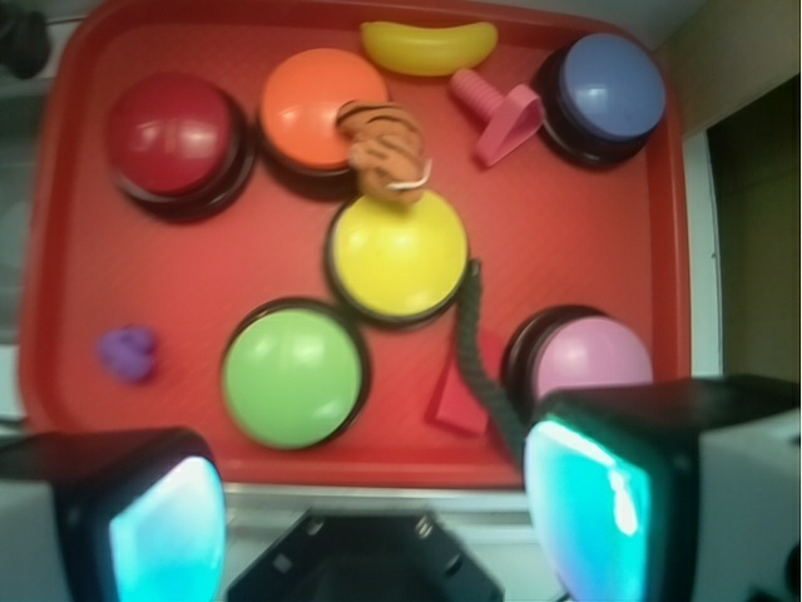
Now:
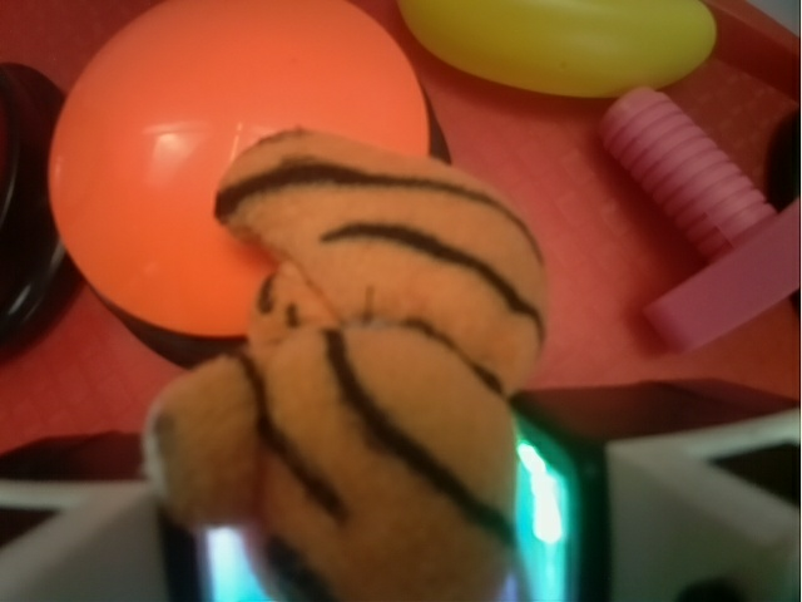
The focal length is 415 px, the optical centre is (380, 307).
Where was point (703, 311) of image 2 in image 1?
[487, 144]
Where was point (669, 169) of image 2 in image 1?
[473, 97]
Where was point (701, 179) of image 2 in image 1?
[482, 99]
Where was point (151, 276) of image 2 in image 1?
[307, 148]
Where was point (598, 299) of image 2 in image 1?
[459, 153]
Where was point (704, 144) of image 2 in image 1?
[485, 85]
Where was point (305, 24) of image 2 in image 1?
[338, 63]
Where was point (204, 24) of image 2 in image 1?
[305, 66]
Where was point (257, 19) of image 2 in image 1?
[322, 63]
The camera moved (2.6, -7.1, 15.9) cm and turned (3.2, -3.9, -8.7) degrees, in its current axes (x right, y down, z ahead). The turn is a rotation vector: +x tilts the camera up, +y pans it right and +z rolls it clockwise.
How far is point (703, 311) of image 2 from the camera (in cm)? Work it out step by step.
Same point in image 1: (487, 144)
Lens distortion: too large to triangulate
Depth ≈ 8.0 cm
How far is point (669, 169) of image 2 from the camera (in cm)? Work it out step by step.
Same point in image 1: (473, 97)
Lens distortion: too large to triangulate
Depth ≈ 8.6 cm
